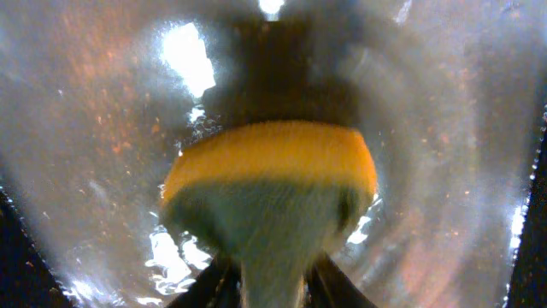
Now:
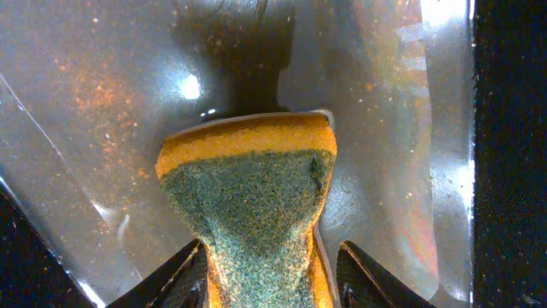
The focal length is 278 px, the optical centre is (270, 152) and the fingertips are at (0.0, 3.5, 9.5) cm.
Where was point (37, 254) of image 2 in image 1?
[20, 248]
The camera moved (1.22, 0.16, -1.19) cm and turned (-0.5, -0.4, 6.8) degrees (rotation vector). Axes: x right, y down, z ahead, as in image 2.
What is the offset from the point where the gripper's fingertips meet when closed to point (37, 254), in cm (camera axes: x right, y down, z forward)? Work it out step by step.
In image 1: (20, 248)
Lens distortion: small
Without the rotation = (20, 248) rotated by (0.5, 0.4, -6.8) degrees = (37, 273)
Shift in y = 273 - 254 = 19 px
Pixels from centre = 273 - 152 = 121 px
Depth = (focal length × move down - pixels from centre × move ahead) / shift = (278 × 0.16 - 121 × (-1.19)) / 19 = (44.48 - (-143.99)) / 19 = 188.47 / 19 = 9.9 cm
Right of the camera = (x - centre x) × depth / focal length = (37 - 270) × 9.9 / 278 = -8.3 cm
Down from the camera = (y - centre y) × depth / focal length = (254 - 152) × 9.9 / 278 = 3.6 cm
Offset = (right, down, depth) - fingertips = (-8.3, 3.6, 9.9) - (0.0, 3.5, 9.5) = (-8.3, 0.1, 0.4) cm
Between the fingers? no
